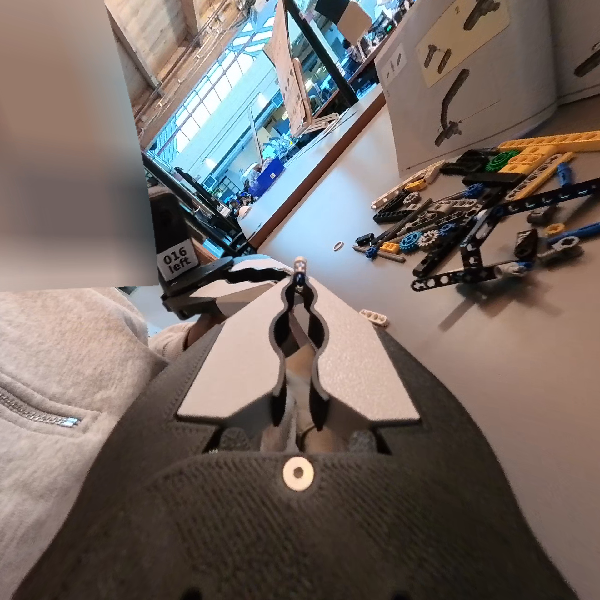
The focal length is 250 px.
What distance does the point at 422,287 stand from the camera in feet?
0.526

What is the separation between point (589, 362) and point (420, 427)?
91mm

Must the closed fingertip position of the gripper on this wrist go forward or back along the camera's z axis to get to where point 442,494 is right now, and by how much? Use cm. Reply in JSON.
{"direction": "back", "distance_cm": 10.5}

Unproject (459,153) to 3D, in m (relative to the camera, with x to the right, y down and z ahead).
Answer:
(0.161, -0.148, 0.255)

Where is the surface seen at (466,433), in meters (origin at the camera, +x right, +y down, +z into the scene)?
(0.040, 0.032, 0.061)

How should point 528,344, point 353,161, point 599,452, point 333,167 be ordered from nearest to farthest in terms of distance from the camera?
point 599,452 < point 528,344 < point 353,161 < point 333,167

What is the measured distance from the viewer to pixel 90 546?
4.1 cm

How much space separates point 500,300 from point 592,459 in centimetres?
7.8

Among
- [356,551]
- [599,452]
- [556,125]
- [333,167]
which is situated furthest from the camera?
[333,167]

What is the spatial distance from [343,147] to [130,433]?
0.870 m

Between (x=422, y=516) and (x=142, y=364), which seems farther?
(x=142, y=364)

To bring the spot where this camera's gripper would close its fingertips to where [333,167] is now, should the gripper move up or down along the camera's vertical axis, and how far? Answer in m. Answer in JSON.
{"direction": "up", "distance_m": 0.360}

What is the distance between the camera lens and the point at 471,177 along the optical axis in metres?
0.214

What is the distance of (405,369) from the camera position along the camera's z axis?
0.253 ft

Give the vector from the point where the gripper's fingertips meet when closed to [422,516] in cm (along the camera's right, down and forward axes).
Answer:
(2.2, 5.3, -10.8)

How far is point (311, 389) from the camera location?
78 mm

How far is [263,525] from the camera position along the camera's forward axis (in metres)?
0.043

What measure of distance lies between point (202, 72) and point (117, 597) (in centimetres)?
664.8

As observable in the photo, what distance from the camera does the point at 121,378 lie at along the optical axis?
7.29 inches

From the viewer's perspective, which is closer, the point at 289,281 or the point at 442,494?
the point at 442,494

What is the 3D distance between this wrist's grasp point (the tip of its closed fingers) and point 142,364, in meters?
0.159

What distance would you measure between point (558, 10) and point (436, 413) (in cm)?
28.5

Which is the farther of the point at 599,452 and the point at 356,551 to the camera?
the point at 599,452

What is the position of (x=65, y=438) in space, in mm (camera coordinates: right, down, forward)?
(-123, 72, 131)

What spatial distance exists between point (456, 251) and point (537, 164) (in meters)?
0.076

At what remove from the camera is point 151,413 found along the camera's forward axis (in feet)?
0.213

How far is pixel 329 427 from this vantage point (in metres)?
0.075
